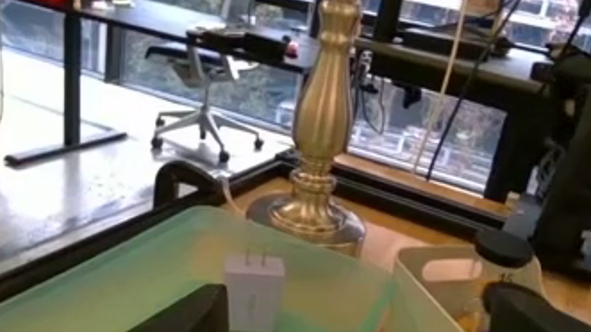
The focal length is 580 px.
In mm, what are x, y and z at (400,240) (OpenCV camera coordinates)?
(123, 87, 668)

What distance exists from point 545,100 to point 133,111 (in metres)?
3.15

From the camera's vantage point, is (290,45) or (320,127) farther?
(290,45)

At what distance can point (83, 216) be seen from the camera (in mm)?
2405

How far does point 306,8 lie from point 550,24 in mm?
1362

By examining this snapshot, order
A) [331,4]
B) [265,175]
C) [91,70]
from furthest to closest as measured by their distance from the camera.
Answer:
[91,70]
[265,175]
[331,4]

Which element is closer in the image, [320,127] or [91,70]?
[320,127]

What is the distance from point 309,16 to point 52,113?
1.64 metres

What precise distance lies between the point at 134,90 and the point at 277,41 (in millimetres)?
2230

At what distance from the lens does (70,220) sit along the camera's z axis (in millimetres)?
2354

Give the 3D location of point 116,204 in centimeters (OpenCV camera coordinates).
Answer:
(-79.2, 17.4, 257.1)

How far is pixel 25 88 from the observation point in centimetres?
379.4

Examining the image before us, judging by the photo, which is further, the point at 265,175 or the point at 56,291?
the point at 265,175

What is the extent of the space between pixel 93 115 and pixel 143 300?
3354mm

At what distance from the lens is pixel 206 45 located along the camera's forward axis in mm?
2219

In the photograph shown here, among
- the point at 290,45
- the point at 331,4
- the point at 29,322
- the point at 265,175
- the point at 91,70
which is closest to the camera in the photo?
the point at 29,322

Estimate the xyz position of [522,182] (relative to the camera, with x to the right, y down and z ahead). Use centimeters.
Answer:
(41.7, 3.2, 105.5)

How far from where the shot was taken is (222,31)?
225.1 centimetres

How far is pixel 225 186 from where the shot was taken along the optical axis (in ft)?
2.15

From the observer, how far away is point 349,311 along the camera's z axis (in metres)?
0.46

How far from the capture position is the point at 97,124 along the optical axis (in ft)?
11.33

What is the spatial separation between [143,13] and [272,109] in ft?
3.84

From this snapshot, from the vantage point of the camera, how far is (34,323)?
1.142ft
